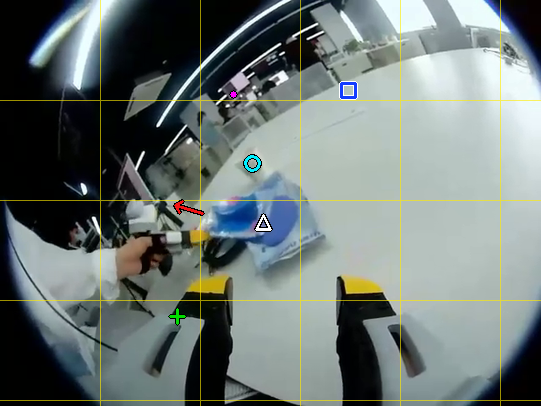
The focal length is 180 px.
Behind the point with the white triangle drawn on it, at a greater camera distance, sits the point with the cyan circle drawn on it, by 5.2 inches.
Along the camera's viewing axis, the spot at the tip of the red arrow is 74.4 inches out.
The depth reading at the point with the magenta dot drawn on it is 124.9 inches.
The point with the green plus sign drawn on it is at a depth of 2.0 inches.
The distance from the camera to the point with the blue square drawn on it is 25.1 inches.
